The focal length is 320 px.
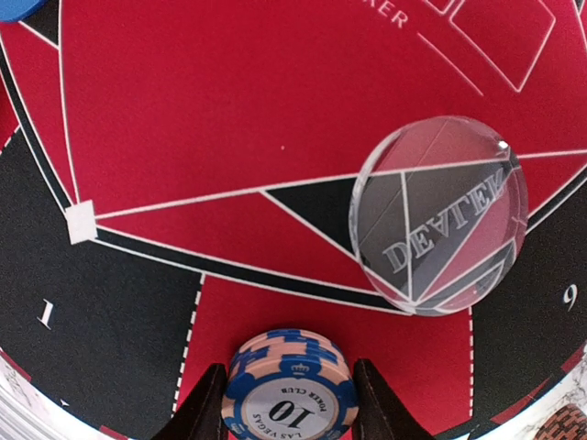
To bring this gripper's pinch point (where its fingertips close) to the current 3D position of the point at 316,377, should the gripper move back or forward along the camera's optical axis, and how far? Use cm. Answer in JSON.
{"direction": "back", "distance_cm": 1.7}

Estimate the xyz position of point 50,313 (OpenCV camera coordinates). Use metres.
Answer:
(-0.092, 0.037, 0.096)

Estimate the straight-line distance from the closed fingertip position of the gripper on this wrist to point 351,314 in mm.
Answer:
29

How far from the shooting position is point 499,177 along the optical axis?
0.08 m

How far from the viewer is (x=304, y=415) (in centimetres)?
7.8

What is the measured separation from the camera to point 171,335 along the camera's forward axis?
0.10m

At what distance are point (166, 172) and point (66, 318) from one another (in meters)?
0.07

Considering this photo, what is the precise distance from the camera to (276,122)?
8.5 cm

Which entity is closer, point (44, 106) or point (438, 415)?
point (44, 106)

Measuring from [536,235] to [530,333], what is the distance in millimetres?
46

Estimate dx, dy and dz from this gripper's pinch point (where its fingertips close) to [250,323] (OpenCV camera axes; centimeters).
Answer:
(-1.2, -1.8, 0.3)

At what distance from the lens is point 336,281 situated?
9.4cm

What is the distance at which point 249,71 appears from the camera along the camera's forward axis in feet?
0.27

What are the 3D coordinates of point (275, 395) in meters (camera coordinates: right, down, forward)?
(-0.003, 0.048, 0.077)

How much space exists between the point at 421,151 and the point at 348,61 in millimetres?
33

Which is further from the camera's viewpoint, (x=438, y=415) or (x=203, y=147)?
(x=438, y=415)

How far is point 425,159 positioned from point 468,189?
17 millimetres

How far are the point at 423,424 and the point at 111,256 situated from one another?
0.14m

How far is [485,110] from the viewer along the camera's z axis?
0.276ft

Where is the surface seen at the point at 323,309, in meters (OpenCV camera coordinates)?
(0.012, 0.029, 0.096)

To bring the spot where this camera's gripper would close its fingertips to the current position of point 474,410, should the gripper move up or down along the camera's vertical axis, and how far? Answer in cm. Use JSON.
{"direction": "down", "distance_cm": 3.7}

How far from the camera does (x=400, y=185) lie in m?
0.09

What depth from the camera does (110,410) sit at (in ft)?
0.35

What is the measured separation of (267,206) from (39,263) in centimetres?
8.8

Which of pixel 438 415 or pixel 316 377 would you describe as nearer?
pixel 316 377
